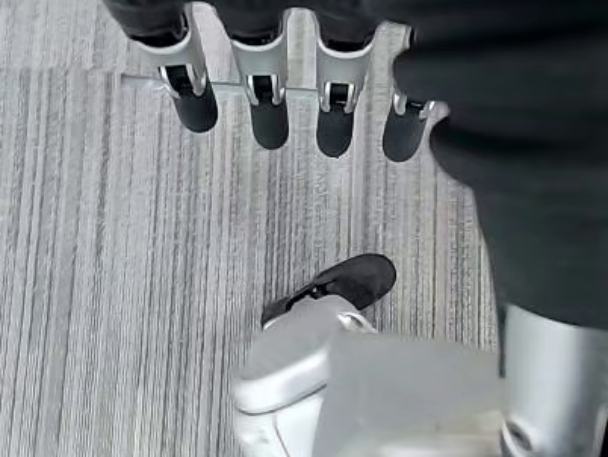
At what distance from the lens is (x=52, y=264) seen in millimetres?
599

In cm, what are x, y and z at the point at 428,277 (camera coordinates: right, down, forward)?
(16.5, 6.6, 62.5)

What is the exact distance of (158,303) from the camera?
23.59 inches

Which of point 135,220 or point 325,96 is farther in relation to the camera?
point 135,220

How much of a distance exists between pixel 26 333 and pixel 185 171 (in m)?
0.28

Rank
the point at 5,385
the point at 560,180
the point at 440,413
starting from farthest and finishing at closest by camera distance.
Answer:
the point at 5,385, the point at 440,413, the point at 560,180

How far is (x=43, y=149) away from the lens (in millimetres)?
621

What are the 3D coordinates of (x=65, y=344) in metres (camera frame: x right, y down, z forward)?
(-0.299, 0.146, 0.585)

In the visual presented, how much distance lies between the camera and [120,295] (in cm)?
59.8

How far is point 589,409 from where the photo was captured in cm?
7.4

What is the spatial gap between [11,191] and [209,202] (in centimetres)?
25.1

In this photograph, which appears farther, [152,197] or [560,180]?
[152,197]

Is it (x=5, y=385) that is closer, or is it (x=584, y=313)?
(x=584, y=313)

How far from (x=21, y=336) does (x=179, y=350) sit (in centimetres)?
19.5

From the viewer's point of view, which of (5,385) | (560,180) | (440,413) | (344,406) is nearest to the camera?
(560,180)

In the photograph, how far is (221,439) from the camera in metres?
0.58

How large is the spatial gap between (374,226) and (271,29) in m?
0.51

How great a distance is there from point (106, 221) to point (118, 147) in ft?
0.33

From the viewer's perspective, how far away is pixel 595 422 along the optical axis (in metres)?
0.07

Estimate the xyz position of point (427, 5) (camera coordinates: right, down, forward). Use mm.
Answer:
(15, -27, 61)

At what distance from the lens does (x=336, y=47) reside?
15.2 cm

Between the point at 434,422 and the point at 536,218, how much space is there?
11.4 cm

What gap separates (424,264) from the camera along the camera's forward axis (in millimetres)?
628
